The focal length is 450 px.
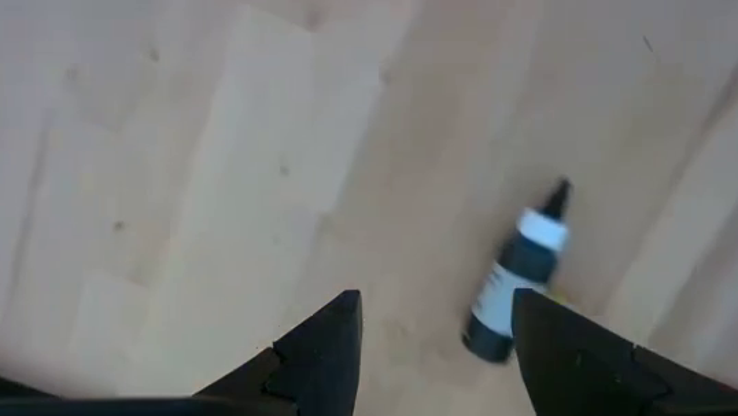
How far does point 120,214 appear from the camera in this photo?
30.0 centimetres

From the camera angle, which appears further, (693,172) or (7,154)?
(7,154)

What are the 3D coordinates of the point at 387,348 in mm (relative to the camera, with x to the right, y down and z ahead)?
(13, 99, 311)

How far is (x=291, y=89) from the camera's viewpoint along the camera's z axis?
270 millimetres

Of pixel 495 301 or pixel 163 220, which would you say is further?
pixel 163 220

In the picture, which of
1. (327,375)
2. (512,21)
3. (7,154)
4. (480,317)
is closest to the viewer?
(327,375)

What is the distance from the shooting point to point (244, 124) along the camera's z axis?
0.278 metres

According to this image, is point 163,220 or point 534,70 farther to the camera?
point 163,220

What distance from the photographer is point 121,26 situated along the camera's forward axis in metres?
0.269

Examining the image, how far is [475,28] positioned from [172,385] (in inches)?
12.70

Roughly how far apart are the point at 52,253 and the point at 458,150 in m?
0.281

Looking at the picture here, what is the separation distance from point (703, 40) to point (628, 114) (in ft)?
0.180

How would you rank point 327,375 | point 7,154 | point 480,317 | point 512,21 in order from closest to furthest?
point 327,375 → point 512,21 → point 480,317 → point 7,154

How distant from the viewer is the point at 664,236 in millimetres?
276

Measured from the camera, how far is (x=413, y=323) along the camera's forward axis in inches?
11.99

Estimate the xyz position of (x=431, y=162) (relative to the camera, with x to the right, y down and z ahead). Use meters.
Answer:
(0.039, -0.028, 0.275)

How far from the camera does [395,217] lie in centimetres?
28.6

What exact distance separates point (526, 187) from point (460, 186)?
0.041 m

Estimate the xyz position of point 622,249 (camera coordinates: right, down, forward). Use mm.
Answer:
(166, 27, 280)

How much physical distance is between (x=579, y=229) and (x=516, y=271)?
58mm

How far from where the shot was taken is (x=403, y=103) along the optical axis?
267mm

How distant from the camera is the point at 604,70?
254 millimetres

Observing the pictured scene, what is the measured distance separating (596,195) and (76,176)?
1.090 feet
